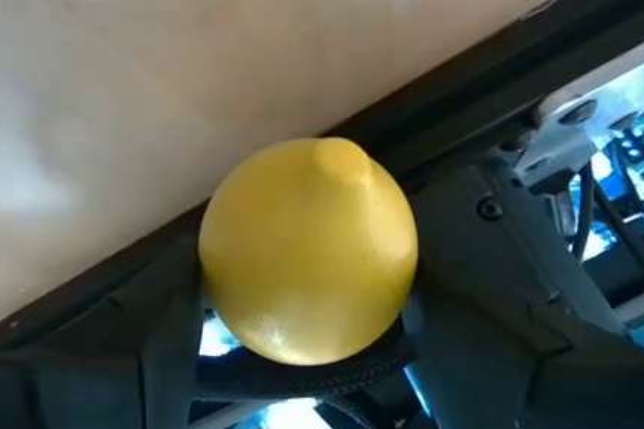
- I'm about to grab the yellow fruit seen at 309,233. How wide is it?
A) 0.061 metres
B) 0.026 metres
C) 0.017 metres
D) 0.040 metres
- D
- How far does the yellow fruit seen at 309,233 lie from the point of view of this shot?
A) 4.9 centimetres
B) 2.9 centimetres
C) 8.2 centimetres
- C
